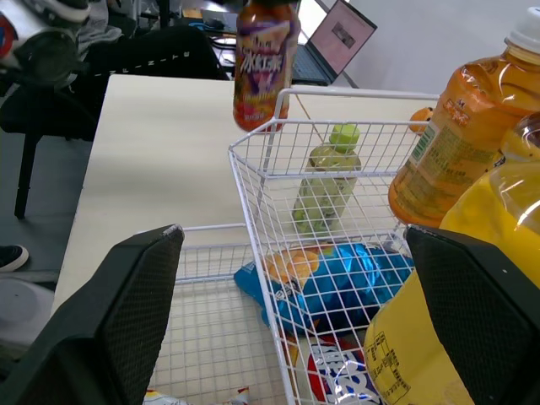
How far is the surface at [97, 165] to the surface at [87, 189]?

5.3 cm

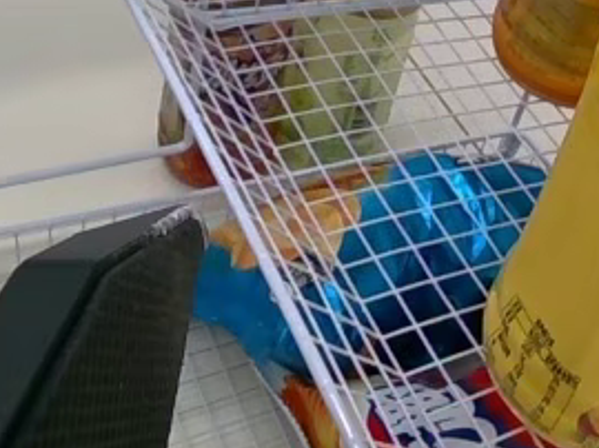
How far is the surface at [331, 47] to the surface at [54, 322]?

33.9 cm

